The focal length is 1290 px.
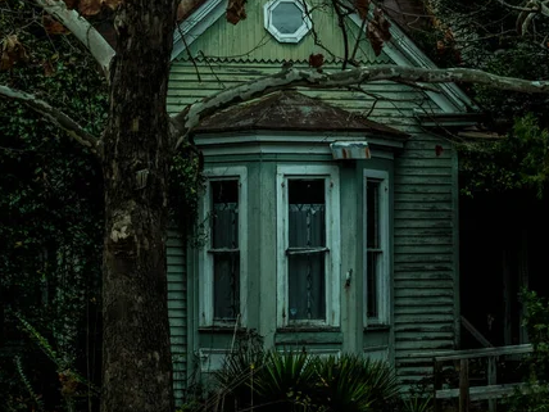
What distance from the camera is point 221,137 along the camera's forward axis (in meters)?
16.8

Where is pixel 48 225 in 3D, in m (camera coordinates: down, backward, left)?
(0.22, -15.05, 2.63)

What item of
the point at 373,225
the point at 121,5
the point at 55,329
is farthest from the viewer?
the point at 373,225

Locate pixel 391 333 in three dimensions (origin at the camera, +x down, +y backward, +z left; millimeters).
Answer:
(1737, -17616, -1605)

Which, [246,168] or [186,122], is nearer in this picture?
[186,122]

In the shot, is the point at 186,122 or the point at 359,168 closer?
the point at 186,122

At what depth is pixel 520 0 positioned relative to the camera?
58.1 ft

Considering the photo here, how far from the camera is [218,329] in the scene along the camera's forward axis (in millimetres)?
16767

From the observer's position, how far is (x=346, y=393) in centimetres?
1516

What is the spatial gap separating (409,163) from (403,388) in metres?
3.11

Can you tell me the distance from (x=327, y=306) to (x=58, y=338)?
365 centimetres

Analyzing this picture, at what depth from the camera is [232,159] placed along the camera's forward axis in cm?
1680

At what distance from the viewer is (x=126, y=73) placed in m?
8.90

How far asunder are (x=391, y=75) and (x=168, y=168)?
1.83 m

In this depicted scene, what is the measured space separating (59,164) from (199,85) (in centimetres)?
311

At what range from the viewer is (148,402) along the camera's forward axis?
8.76 metres

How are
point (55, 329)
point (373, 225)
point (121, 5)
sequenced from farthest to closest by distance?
point (373, 225)
point (55, 329)
point (121, 5)

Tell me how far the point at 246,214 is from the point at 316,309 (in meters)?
1.54

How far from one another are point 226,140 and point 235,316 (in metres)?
2.29

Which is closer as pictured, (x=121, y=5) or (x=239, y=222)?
(x=121, y=5)

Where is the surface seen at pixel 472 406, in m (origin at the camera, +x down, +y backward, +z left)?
(2.73, -17.55, -2.70)

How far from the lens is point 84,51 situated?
14948mm

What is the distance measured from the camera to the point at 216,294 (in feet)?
56.0
